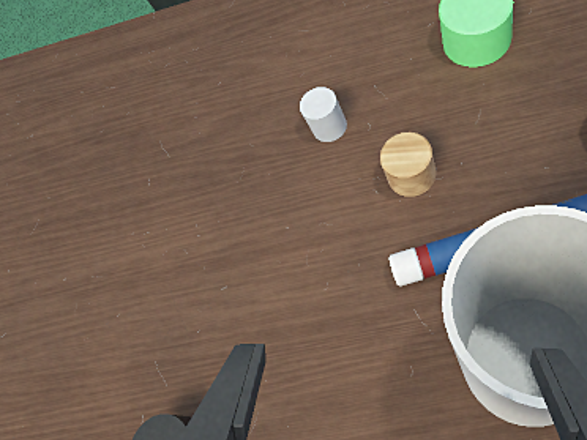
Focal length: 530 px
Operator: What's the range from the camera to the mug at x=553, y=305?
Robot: Approximately 24.8 cm
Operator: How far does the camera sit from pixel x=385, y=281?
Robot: Approximately 28.9 cm
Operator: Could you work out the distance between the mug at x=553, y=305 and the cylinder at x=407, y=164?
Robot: Approximately 10.5 cm
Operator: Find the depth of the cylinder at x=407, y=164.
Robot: Approximately 28.4 cm
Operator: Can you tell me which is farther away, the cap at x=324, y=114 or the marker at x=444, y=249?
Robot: The cap
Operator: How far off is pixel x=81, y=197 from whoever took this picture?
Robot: Approximately 39.2 cm
